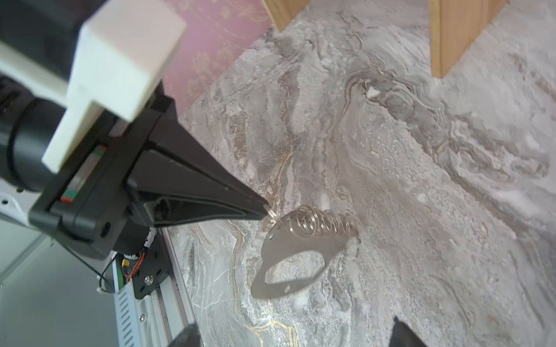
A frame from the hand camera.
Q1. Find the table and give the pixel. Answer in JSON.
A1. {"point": [484, 244]}

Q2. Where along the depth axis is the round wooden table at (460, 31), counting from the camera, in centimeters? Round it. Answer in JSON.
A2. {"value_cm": null}

